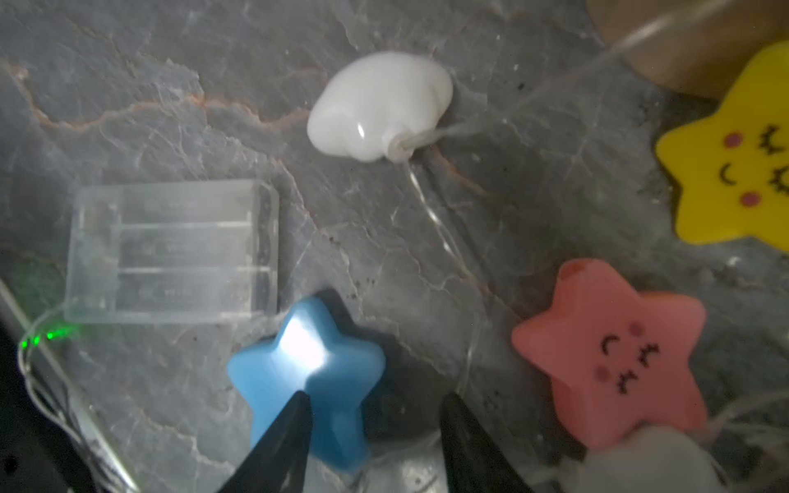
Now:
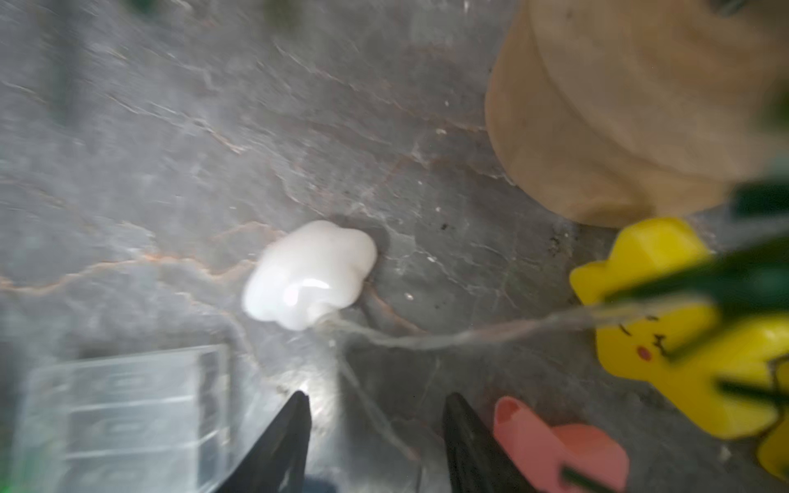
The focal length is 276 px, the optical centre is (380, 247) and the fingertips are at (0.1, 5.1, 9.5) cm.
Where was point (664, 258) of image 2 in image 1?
out of view
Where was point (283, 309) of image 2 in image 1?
[355, 134]
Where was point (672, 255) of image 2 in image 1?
out of view
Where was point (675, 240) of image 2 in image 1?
out of view
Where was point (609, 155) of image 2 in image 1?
out of view
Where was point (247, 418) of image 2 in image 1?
[297, 266]
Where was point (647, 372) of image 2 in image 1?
[746, 223]
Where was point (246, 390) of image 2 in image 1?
[297, 239]
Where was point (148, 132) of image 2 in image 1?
out of view
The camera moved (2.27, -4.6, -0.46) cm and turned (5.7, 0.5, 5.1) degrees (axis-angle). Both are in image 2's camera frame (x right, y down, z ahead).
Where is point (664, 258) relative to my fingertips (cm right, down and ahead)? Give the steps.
Same point in image 1: out of view, so can't triangulate
Estimated depth ≈ 8.1 cm
Right of the camera = (x - centre x) · depth / focal length = (664 - 380) · 8.1 / 276 = 8.3 cm
Down from the camera = (y - centre y) · depth / focal length = (258 - 247) · 8.1 / 276 = 0.3 cm
Offset = (right, down, depth) - fingertips = (8.3, 0.3, 8.1) - (0.1, 5.1, 9.5) = (8.2, -4.8, -1.4) cm
Is that point where the fingertips would close? no
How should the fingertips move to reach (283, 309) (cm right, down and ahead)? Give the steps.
Same point in image 1: (355, 134)
Lens distortion: small, but non-square pixels can throw off triangulation
Estimated depth ≈ 10.4 cm
Right of the camera = (x - centre x) · depth / focal length = (283 - 380) · 10.4 / 276 = -3.7 cm
Down from the camera = (y - centre y) · depth / focal length = (309 - 247) · 10.4 / 276 = 2.3 cm
Offset = (right, down, depth) - fingertips = (-3.7, 2.3, 10.4) - (0.1, 5.1, 9.5) = (-3.8, -2.8, 0.9) cm
Is that point where the fingertips would close? no
